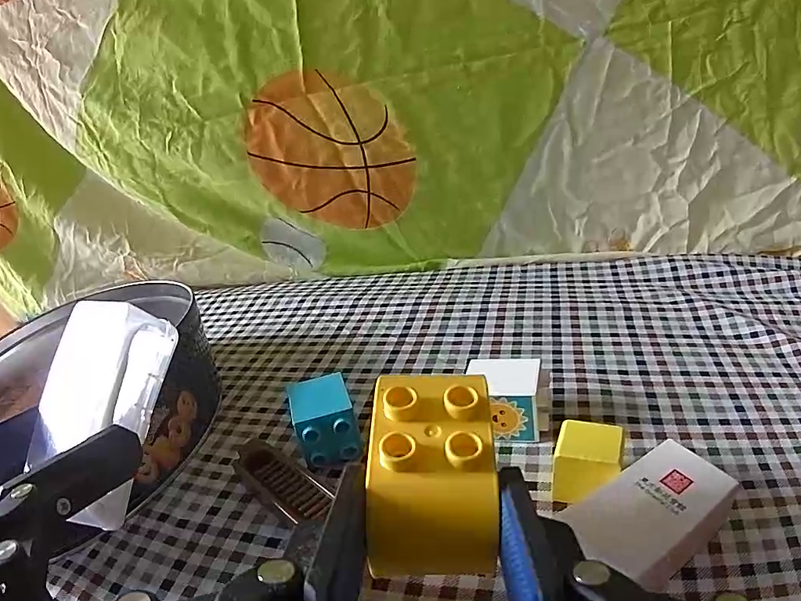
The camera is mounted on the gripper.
Starting at the camera, which would the arm touch after the longer straight move, the yellow studded block at <432, 483> or the yellow cube at <586, 458>? Answer: The yellow cube
If a finger tracing straight across the picture must touch the blue brick at <324, 415> before the yellow cube at <586, 458>, does it start from the right or left? Answer: Left
To crop away whatever lies beyond the blue brick at <324, 415>, on the side opposite the white sun-faced cube at <514, 409>, which edge of the image would you trim, left or right? Answer: Left
